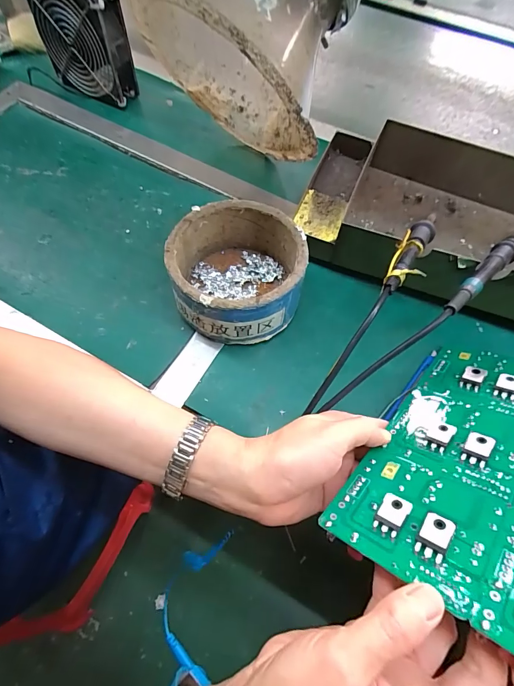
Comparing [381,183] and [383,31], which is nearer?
[381,183]

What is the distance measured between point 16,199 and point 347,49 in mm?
609

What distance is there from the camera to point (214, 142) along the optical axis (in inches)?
19.05

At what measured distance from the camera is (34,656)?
806 millimetres

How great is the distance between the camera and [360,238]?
1.097 feet

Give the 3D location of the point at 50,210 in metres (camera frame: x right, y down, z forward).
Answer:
(-0.237, -0.152, 0.410)

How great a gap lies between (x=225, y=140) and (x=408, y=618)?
51.9cm

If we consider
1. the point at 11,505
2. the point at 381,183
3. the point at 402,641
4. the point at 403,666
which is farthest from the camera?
the point at 381,183

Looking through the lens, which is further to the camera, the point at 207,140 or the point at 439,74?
the point at 439,74

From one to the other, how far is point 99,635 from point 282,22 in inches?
45.80

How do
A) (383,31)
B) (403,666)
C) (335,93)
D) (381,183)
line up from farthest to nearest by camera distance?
(383,31)
(335,93)
(381,183)
(403,666)

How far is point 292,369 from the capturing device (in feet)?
1.109

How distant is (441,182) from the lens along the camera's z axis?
436 millimetres

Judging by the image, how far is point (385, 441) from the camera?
25.9 centimetres

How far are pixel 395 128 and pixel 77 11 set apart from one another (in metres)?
0.387

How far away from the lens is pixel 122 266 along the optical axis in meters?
0.382

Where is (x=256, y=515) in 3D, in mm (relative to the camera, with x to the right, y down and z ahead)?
(-1, 112, 234)

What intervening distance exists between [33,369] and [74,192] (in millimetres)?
257

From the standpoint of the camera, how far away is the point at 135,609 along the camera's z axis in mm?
865

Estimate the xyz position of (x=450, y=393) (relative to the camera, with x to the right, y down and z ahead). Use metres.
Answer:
(0.155, 0.040, 0.294)

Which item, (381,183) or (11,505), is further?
(381,183)

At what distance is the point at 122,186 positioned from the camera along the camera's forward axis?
0.435 m

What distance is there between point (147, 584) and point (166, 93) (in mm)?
1039
